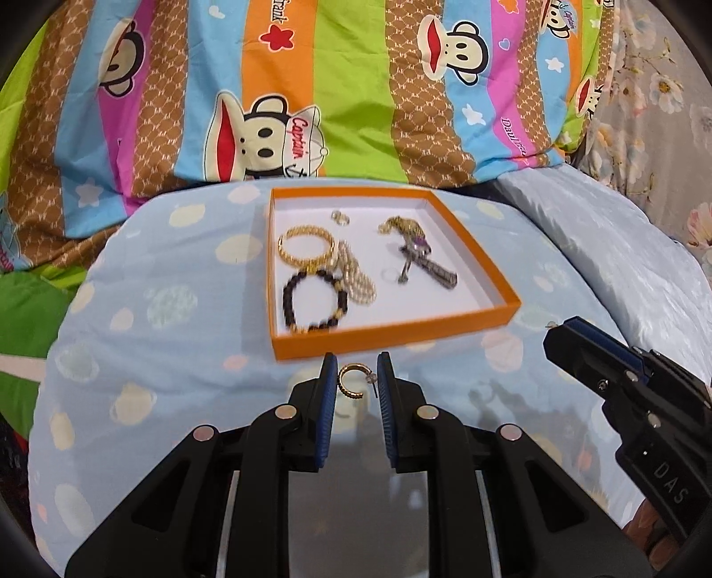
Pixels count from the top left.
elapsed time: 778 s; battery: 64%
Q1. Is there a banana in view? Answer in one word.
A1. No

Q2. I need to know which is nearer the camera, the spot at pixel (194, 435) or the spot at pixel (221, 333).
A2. the spot at pixel (194, 435)

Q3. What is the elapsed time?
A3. 778 s

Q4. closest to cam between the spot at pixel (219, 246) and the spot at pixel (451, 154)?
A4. the spot at pixel (219, 246)

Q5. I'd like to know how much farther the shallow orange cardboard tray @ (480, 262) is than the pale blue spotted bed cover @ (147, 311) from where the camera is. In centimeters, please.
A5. approx. 7.2 cm

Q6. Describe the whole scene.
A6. A black gripper with two jaws reaches over a pale blue spotted cloth, with a small gold ring-shaped piece of jewelry at its tips. Ahead of it is a shallow orange-rimmed box holding bracelets and other jewelry. Colorful striped fabric with cartoon monkeys hangs behind.

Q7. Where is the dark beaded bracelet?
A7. The dark beaded bracelet is in the shallow orange-rimmed box.

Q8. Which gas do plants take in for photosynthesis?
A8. Carbon dioxide

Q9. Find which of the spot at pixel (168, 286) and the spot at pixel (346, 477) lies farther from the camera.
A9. the spot at pixel (168, 286)

